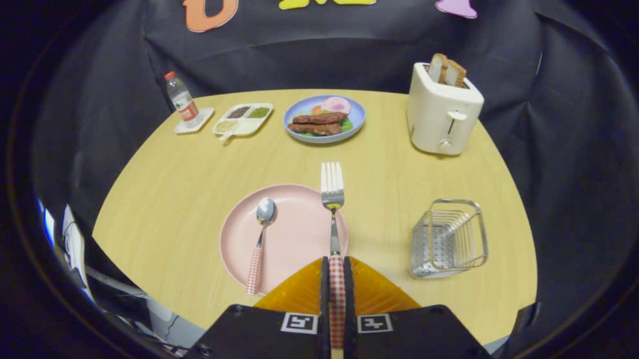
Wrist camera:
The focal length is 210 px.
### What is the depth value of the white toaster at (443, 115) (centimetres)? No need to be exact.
Its depth is about 31 centimetres.

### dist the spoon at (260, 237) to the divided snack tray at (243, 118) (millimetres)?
Estimated: 390 millimetres.

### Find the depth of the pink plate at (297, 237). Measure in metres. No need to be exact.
It's about 0.31 metres away.

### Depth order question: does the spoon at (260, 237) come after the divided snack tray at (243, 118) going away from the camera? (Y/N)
N

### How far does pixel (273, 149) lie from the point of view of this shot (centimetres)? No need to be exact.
45 centimetres.

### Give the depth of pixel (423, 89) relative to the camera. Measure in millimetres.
312 millimetres from the camera.

